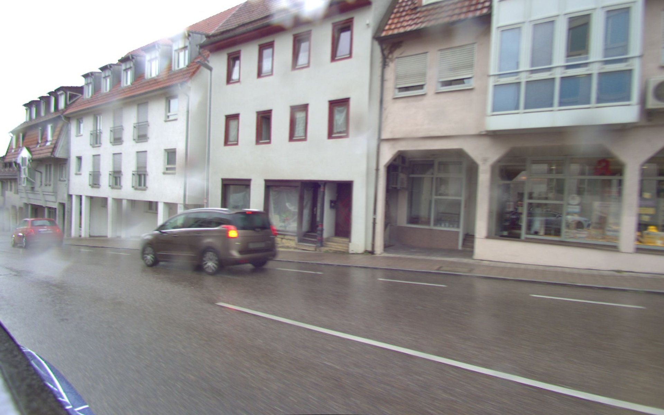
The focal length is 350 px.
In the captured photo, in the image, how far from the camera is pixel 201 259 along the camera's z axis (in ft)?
27.7

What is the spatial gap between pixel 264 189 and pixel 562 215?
1163cm

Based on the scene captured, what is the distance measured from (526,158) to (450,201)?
2.89 metres

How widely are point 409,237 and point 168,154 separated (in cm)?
1376

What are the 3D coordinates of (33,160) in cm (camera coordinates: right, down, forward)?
(-2462, -376, 2899)

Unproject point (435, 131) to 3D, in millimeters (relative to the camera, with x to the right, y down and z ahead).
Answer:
(3296, -2198, 10441)

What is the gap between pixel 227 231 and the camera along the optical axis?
807cm

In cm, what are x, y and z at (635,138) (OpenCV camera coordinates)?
(722, -153, 806)

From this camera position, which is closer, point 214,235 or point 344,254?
point 214,235

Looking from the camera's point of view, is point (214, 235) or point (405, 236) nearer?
point (214, 235)

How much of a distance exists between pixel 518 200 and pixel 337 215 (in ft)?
26.5

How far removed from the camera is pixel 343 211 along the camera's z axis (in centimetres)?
1348

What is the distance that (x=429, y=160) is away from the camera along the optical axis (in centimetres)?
1331

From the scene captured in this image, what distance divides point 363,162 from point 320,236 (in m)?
3.10

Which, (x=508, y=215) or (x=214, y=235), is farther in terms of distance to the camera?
(x=508, y=215)

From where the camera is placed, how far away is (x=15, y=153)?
3471 centimetres

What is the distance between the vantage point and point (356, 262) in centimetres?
1036

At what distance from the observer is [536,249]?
914cm

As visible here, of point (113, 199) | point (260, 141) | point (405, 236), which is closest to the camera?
point (405, 236)

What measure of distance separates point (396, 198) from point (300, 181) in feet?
12.6

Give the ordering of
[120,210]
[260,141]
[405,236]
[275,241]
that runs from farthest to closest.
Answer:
1. [120,210]
2. [260,141]
3. [405,236]
4. [275,241]

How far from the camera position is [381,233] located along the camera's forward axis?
37.9 feet

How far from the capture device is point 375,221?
11461 millimetres
